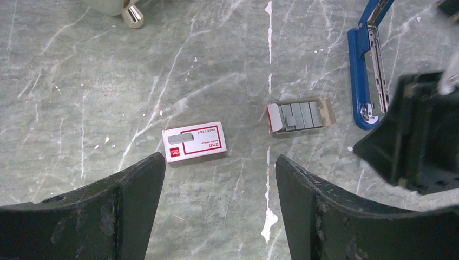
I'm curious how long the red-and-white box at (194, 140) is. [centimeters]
6.8 cm.

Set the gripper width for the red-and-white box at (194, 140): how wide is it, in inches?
1.4 in.

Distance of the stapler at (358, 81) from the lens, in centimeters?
32.9 cm.

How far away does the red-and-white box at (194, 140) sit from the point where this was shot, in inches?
10.5 in.

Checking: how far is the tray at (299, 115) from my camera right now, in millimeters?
307 mm.

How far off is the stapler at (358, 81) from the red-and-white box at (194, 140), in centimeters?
24.5 cm.

